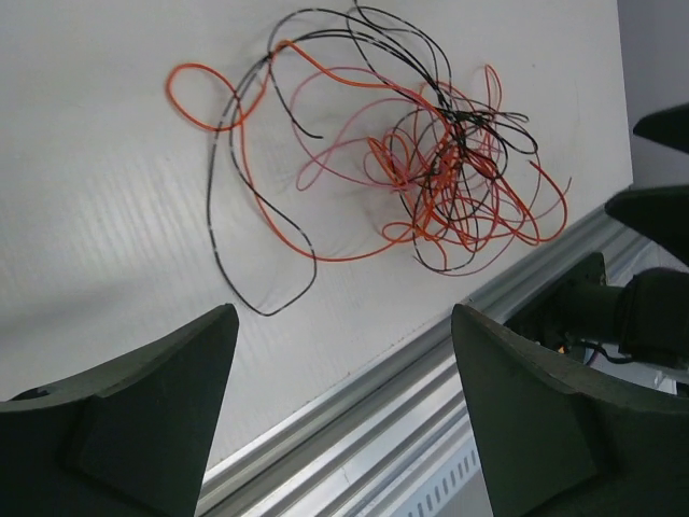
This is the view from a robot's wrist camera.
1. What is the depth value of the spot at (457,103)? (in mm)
361mm
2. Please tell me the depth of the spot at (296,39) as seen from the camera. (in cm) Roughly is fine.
27cm
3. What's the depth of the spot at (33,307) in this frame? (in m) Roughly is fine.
0.19m
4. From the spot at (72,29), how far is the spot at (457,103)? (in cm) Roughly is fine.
28cm
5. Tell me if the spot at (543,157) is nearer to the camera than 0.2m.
no
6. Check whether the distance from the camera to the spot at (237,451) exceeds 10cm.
yes
